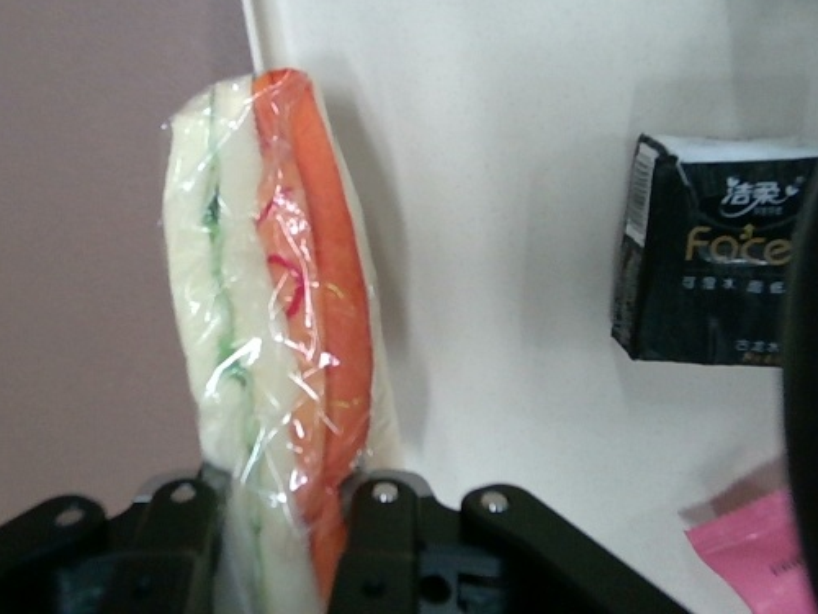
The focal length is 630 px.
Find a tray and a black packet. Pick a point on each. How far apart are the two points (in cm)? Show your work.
Tray: at (506, 0), depth ~ 21.0 cm
Black packet: at (712, 203), depth ~ 19.2 cm
Difference in the image plane ~ 9.0 cm
Depth difference = 21.0 - 19.2 = 1.8 cm
Distance = sqrt(difference in the image plane**2 + depth difference**2) = sqrt(9.0**2 + 1.8**2) = 9.2 cm
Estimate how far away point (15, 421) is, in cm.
26.9
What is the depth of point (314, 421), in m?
0.13
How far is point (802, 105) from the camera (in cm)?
20.9
